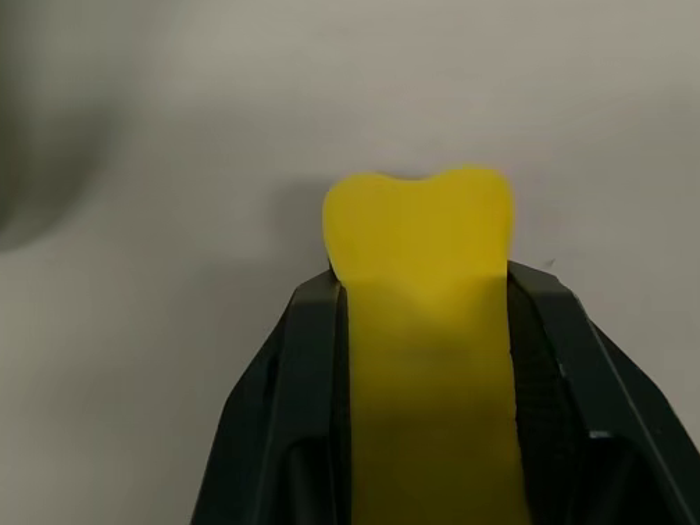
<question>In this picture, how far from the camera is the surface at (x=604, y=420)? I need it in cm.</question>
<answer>~6.1 cm</answer>
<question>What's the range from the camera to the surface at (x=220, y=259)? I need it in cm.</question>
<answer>~11.8 cm</answer>
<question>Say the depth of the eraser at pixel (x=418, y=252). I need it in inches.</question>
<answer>~3.5 in</answer>
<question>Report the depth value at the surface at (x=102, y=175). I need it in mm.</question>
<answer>~118 mm</answer>
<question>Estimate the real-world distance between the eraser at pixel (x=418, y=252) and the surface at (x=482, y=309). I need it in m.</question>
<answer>~0.014 m</answer>
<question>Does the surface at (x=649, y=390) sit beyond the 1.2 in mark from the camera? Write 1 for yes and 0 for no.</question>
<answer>1</answer>
